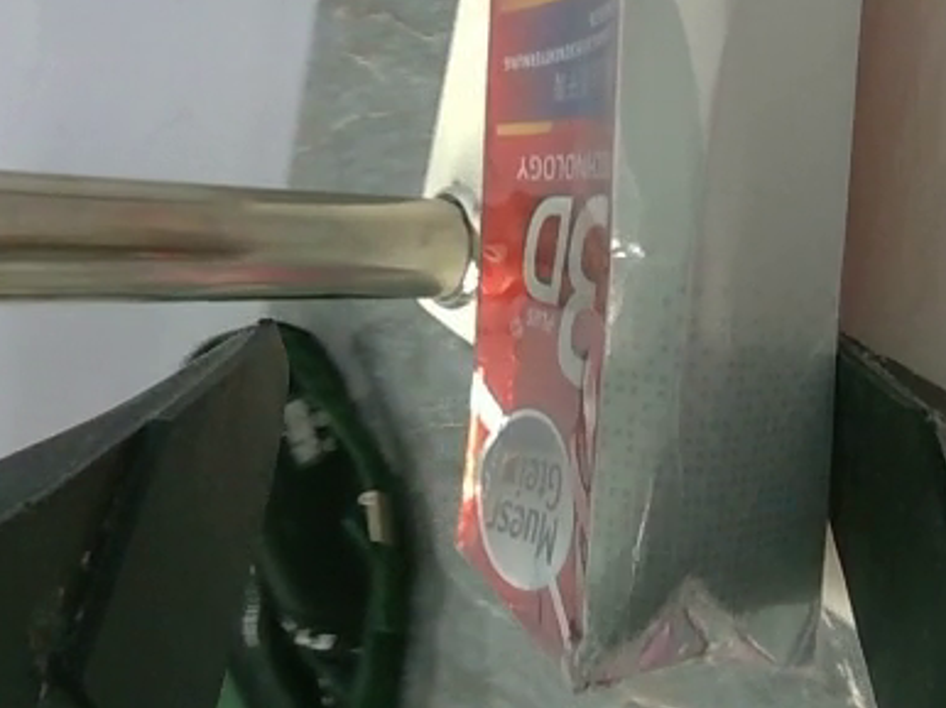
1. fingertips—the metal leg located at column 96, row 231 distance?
It measures 9.4 centimeters.
